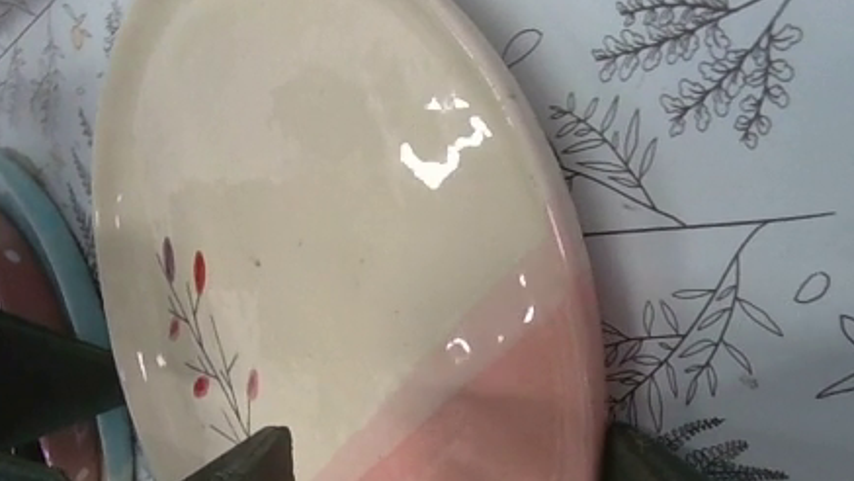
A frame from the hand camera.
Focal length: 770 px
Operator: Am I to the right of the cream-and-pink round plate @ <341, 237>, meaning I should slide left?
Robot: yes
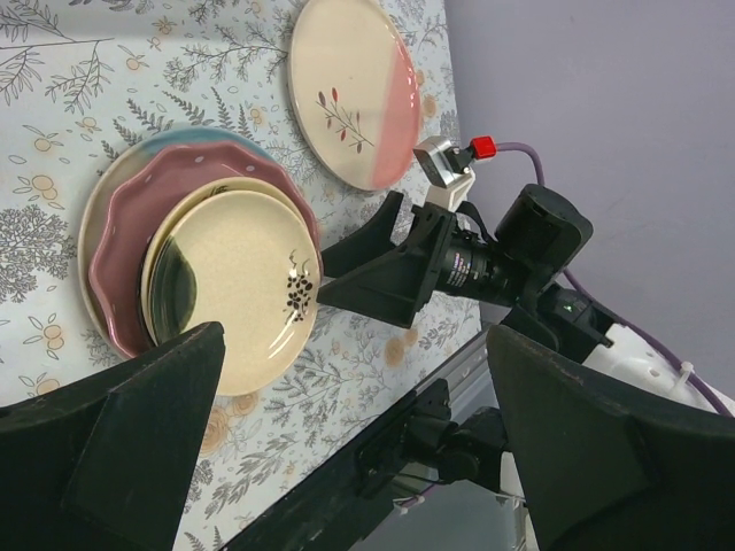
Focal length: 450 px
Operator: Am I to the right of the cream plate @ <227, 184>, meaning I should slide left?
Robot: yes
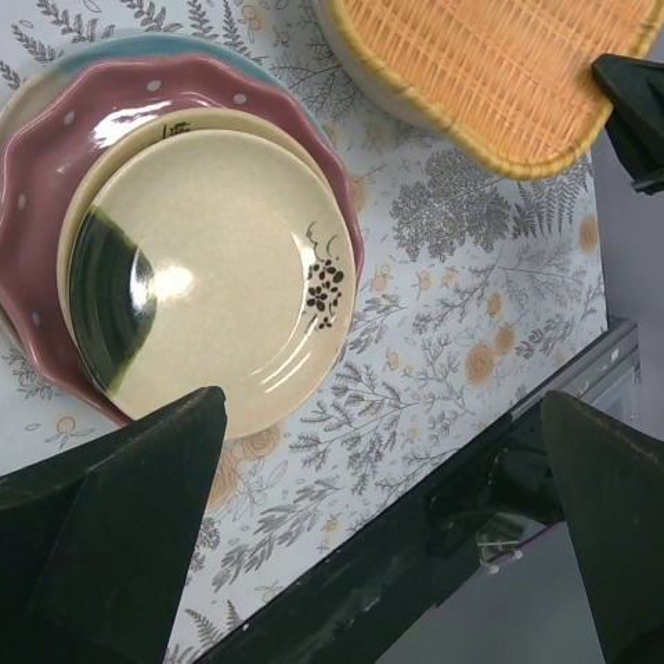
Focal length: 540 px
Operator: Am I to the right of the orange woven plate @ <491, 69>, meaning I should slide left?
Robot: no
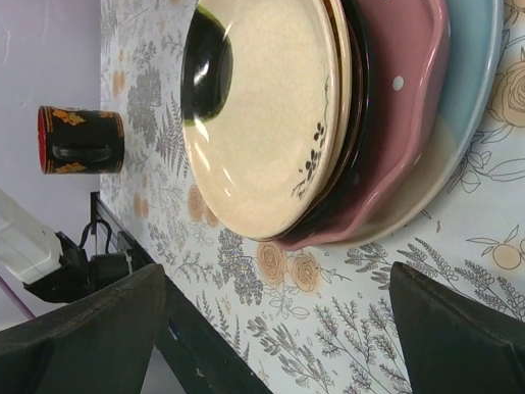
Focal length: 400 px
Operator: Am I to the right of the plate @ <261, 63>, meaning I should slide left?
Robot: yes
